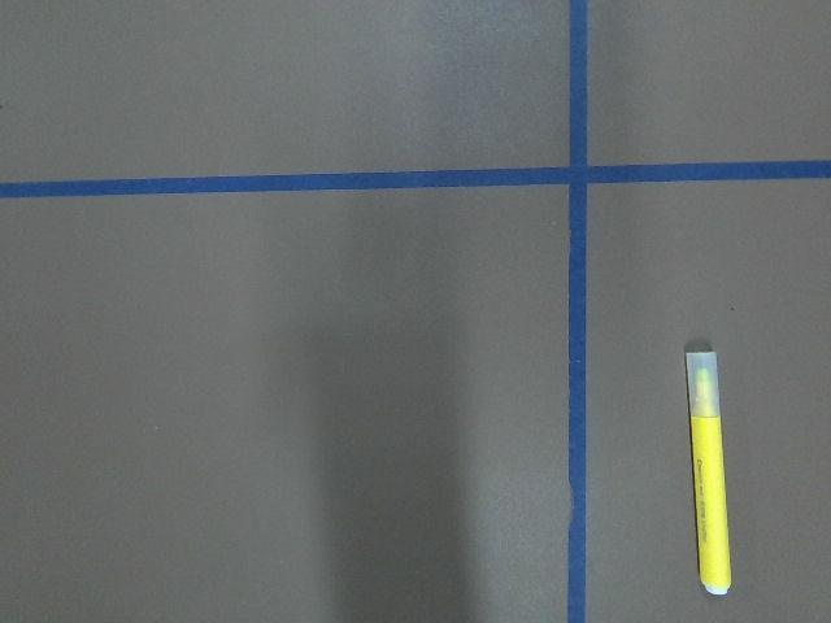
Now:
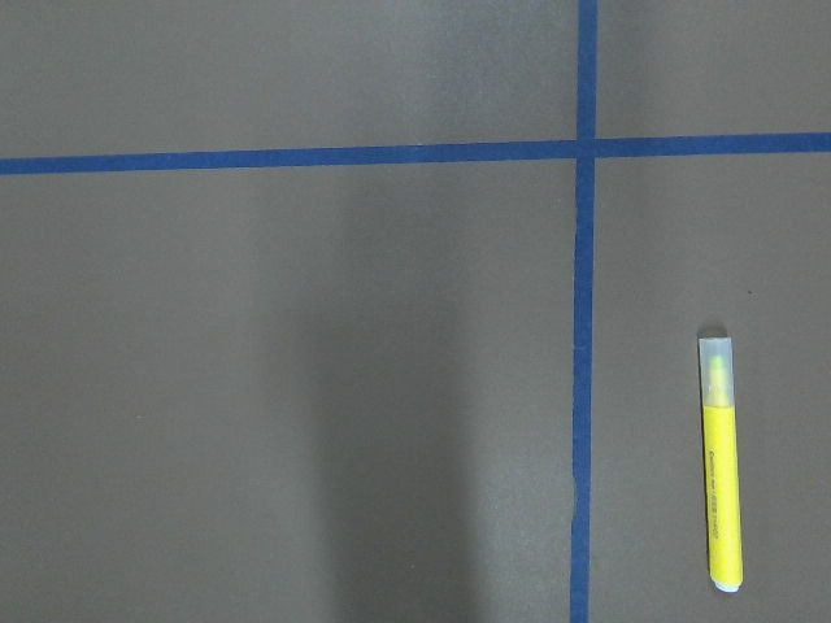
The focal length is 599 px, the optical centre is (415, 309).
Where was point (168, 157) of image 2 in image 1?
[184, 182]
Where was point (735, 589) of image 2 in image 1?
[724, 592]
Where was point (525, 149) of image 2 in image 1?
[521, 176]
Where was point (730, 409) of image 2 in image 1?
[716, 419]
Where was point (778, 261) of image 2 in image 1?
[758, 280]
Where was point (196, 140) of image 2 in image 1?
[212, 166]
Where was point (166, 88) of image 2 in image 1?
[184, 117]
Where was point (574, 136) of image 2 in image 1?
[567, 164]
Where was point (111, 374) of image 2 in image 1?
[126, 388]
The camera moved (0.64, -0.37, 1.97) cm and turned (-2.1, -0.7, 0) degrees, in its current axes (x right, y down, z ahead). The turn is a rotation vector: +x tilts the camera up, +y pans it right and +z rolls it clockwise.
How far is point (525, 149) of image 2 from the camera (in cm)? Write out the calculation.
Same point in image 1: (521, 176)
Lens distortion: small
Corrected for the turn = (521, 176) rotated by (2.1, 0.7, 0) degrees = (530, 152)
Disparity in x = 530 - 525 = 5 px, too small to triangulate
Depth by eye: about 33.6 cm
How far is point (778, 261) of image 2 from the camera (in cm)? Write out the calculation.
Same point in image 1: (758, 280)
Lens distortion: small
Corrected for the turn = (758, 280) rotated by (2.1, 0.7, 0) degrees = (769, 258)
Disparity in x = 769 - 778 = -9 px, too small to triangulate
Depth by eye: about 32.0 cm
